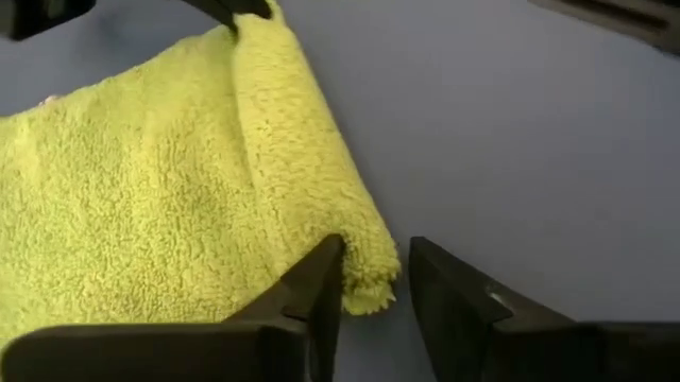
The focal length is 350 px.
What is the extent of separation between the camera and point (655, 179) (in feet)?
0.352

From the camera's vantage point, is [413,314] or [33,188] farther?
[33,188]

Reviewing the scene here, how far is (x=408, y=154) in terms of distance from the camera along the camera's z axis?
0.439 ft

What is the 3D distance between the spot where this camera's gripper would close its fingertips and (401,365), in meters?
0.038

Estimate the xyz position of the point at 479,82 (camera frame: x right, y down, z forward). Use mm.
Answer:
(55, -45, 137)

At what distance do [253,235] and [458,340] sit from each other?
0.089 metres

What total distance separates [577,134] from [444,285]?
0.279 feet

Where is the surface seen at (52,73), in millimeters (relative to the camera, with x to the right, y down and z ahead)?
(-179, -74, 210)

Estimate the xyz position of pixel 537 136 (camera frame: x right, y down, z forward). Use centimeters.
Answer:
(7.0, -2.1, 12.3)

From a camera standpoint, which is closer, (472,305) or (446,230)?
(472,305)

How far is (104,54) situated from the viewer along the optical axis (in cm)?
20.4

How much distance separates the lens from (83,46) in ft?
0.698

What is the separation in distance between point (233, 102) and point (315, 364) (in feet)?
0.426

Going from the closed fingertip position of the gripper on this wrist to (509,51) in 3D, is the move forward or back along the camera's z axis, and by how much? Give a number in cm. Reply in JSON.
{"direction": "forward", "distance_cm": 2.8}

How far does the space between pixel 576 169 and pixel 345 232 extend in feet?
0.266

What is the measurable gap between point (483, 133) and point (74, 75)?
23.0cm

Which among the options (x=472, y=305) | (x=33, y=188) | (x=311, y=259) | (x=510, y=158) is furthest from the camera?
(x=33, y=188)

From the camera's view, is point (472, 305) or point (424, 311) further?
point (424, 311)

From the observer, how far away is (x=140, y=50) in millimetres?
197

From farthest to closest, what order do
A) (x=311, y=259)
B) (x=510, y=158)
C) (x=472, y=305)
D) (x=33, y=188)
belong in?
1. (x=33, y=188)
2. (x=510, y=158)
3. (x=311, y=259)
4. (x=472, y=305)

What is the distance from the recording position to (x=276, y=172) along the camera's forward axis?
0.131 metres

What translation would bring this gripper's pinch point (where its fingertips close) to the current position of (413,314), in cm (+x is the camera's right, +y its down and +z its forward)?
(1.4, 2.2, 0.6)

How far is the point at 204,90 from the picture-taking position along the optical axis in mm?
165

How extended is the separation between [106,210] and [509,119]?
6.92 inches

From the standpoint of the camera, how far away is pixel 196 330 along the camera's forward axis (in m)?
0.035

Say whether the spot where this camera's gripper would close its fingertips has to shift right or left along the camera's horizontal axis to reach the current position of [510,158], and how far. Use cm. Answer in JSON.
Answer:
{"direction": "right", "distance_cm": 5.0}

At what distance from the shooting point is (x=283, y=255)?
0.121 m
